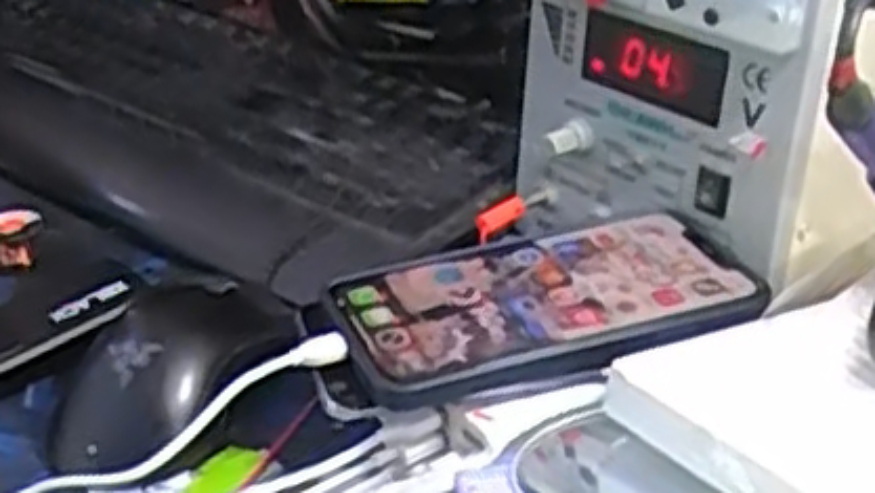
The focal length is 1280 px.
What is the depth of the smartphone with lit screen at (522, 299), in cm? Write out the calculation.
Opposite edges: (349, 359), (748, 271)
Real span: about 15.5 cm
Span in the image = sqrt((748 - 349)^2 + (359 - 271)^2) = 409 px
Depth = focal length * real span / span in the image = 1280 * 15.5 / 409 = 48.5 cm
